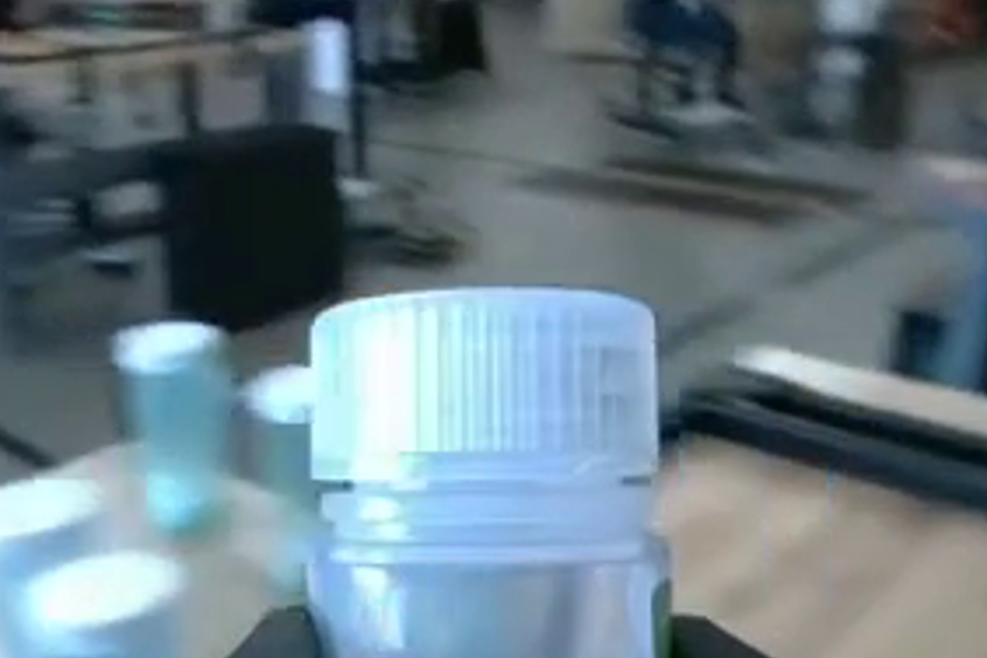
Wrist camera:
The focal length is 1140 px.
Work out how long the white cap located at x=481, y=383 is. Report lengths in m. 0.031 meters
Does the white cap located at x=481, y=383 stretch wider than 0.028 meters? Return a boolean. false
